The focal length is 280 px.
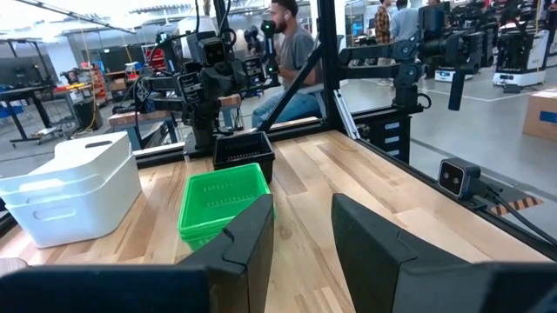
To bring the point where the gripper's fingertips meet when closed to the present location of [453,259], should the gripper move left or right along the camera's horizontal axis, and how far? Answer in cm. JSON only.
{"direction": "right", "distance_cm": 2.7}

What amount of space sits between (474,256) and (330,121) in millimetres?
546

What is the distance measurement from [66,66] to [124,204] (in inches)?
162.56

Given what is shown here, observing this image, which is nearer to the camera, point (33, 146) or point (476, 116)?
point (476, 116)

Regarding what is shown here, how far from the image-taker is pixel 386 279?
6.4 centimetres

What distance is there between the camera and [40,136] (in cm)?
357.3

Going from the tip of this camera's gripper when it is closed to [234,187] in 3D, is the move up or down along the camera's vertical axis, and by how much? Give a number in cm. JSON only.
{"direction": "down", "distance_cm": 2.9}

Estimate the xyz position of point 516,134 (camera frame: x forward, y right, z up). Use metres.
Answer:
(2.607, 2.208, 0.229)

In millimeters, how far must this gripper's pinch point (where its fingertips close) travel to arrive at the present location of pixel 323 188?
405

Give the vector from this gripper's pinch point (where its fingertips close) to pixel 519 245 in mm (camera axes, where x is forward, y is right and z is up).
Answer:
(212, 265, -81)

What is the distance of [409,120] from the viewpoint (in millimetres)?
921

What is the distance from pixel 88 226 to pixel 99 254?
52 millimetres

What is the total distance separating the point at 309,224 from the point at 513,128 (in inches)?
128.52

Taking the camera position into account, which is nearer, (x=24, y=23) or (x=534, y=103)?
(x=534, y=103)

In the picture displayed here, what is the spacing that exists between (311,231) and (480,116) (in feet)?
11.900

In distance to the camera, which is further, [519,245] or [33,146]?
[33,146]

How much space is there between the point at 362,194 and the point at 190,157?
0.475 m

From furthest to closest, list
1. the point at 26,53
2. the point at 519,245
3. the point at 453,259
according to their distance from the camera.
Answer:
1. the point at 26,53
2. the point at 519,245
3. the point at 453,259

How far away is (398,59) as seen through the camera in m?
0.776

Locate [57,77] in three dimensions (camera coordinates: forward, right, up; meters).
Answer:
(3.590, -2.883, 1.044)

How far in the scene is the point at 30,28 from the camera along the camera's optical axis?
3.380 m

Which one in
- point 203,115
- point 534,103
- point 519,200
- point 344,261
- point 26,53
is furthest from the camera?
point 26,53

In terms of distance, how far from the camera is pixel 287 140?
2.587 feet

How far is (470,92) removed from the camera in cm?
415.3

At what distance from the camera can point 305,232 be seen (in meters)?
0.398

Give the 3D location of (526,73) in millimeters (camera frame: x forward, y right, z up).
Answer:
(3430, 3031, 1051)

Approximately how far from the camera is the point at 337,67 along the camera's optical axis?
782mm
